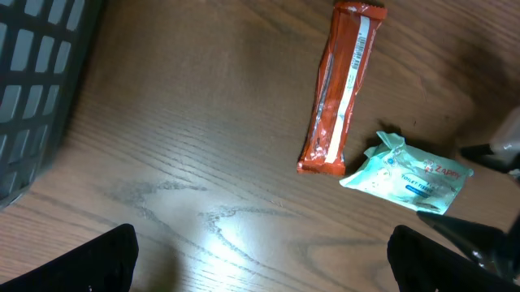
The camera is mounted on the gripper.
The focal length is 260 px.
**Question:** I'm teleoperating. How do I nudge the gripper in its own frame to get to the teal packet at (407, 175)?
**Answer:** right 6.1 in; down 3.1 in; forward 6.6 in

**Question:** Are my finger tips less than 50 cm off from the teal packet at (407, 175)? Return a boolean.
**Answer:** true

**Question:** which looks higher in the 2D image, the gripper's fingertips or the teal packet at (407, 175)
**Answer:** the teal packet at (407, 175)

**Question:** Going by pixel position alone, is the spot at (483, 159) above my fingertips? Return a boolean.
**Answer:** true

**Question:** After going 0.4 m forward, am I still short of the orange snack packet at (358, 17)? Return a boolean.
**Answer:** false

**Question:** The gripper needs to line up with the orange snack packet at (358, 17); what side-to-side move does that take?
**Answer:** right 3.7 in

